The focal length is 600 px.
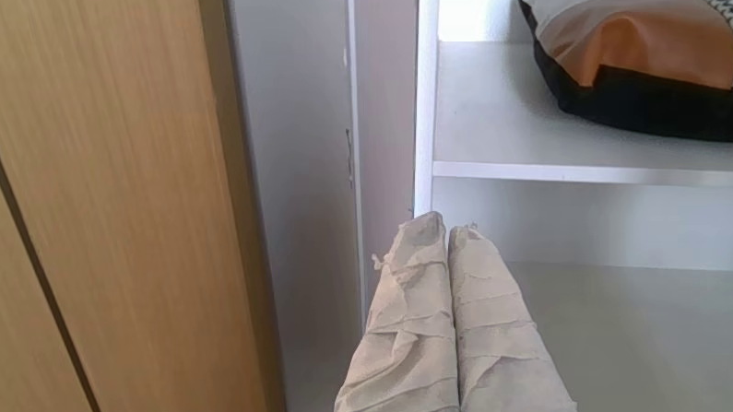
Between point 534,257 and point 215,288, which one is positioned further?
point 534,257

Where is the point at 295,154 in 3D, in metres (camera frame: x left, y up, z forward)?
(0.060, 0.042, 0.513)

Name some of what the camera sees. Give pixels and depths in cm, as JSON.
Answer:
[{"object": "light wood door", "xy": [5, 238], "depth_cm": 39.1}]

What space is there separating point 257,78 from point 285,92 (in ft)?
0.077

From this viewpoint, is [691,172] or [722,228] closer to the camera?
[691,172]

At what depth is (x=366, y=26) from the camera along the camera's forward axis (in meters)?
0.472

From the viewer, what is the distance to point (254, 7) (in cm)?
45.8

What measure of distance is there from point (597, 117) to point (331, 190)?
331mm

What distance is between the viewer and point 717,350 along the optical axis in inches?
39.51

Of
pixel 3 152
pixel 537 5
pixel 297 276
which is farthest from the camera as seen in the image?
pixel 537 5

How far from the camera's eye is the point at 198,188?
0.369 meters

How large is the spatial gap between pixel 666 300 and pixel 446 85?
0.641m

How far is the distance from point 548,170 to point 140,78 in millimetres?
440

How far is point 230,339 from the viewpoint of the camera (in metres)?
0.422

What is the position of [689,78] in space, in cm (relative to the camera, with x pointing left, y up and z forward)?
(-33.0, 13.0, 61.4)

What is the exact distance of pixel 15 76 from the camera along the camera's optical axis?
34.1cm

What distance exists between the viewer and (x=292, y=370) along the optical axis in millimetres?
658

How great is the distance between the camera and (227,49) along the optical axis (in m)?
0.377
